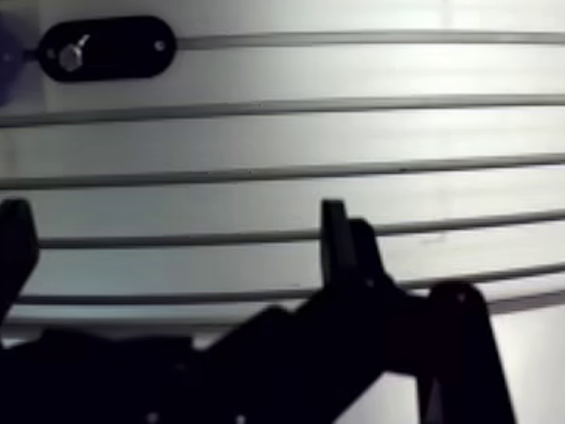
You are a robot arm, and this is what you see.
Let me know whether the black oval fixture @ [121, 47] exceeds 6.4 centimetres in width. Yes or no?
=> No
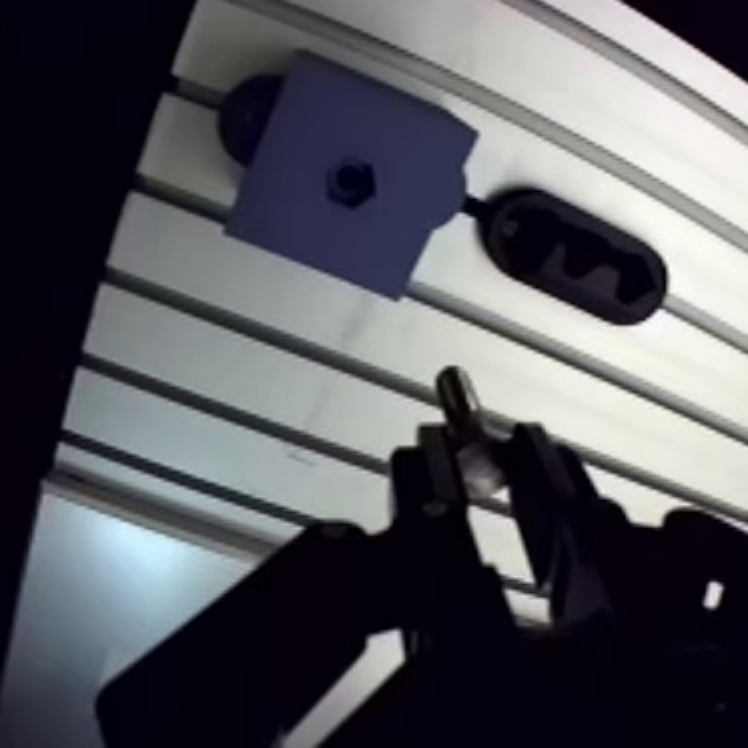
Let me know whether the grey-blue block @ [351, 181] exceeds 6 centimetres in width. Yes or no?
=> Yes
